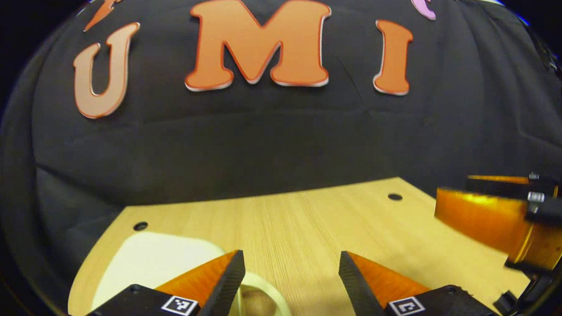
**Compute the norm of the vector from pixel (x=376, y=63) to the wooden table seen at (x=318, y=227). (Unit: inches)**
23.6 in.

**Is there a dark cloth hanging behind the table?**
Yes, there is.

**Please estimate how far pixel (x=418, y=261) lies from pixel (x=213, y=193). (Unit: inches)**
25.1 in.

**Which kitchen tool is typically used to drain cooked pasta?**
A colander.

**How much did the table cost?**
The photo can't tell us what the table cost.

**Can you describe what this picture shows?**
A light wooden table stands in front of a black cloth decorated with large letters, with orange and black gripper fingers at the bottom and another orange and black device at the right.

